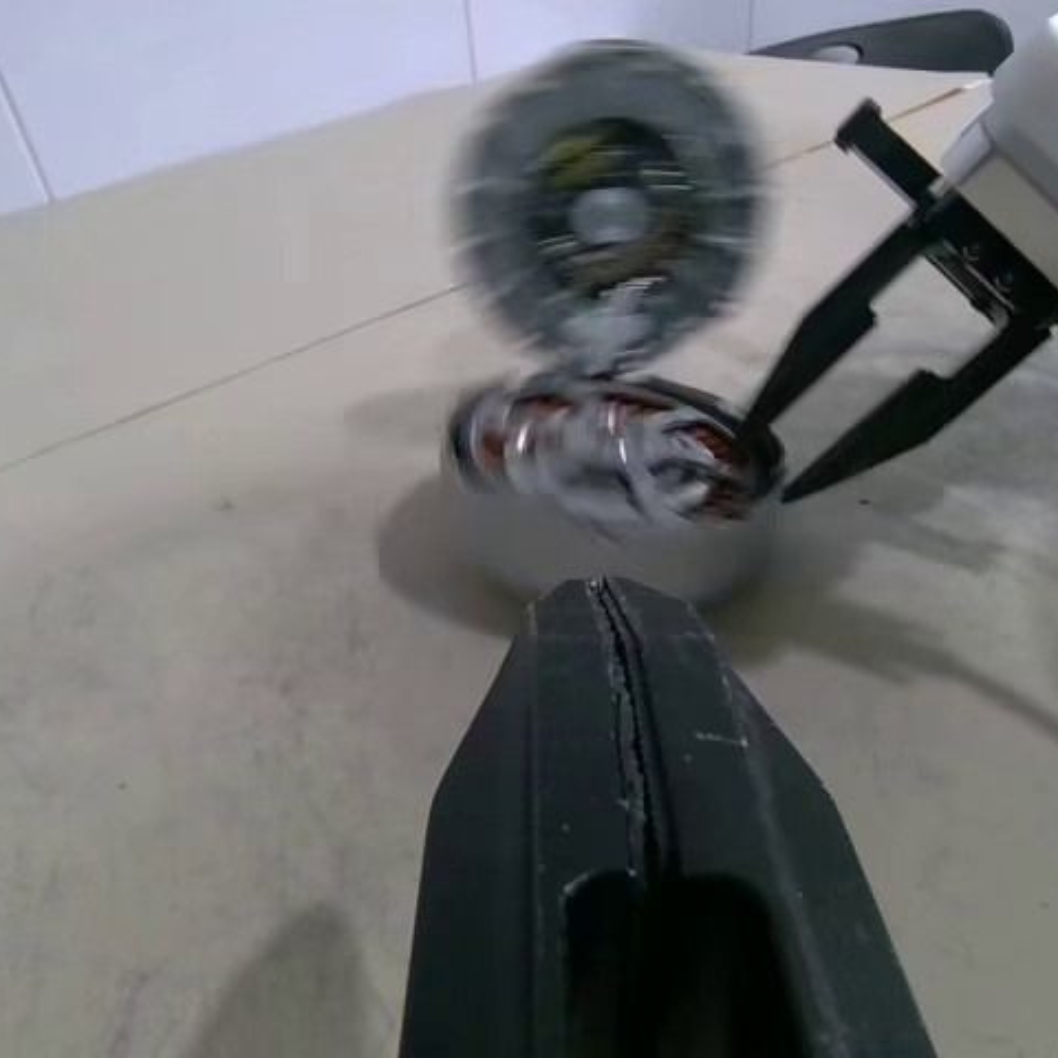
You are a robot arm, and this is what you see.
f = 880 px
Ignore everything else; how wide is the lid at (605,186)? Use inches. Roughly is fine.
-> 3 inches
